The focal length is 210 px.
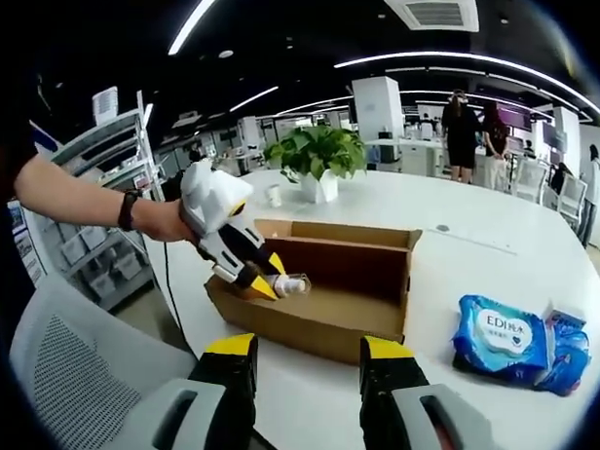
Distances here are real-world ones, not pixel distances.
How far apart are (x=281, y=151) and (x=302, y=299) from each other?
1.727ft

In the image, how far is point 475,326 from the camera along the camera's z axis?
0.570 ft

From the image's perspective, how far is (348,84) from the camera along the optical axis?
15.820 feet

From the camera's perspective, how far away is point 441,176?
2.546 meters

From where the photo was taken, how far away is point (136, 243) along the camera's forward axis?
0.746 metres

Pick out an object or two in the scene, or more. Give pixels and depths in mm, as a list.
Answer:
- white worktop (475, 258): 333 mm

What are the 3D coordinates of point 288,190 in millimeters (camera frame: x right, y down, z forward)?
(-57, -174, 1029)

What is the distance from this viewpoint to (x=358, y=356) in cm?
19.9

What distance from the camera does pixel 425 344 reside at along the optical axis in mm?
214

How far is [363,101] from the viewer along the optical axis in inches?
184.60

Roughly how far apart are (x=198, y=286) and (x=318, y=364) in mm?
339

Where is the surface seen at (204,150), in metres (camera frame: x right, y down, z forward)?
(-2.779, -2.200, 5.252)

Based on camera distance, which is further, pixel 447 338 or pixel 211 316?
pixel 211 316

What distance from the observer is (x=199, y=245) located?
0.225 meters

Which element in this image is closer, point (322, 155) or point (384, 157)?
point (322, 155)

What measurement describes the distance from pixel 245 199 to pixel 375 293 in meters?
0.260

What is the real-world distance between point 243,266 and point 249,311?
63 mm
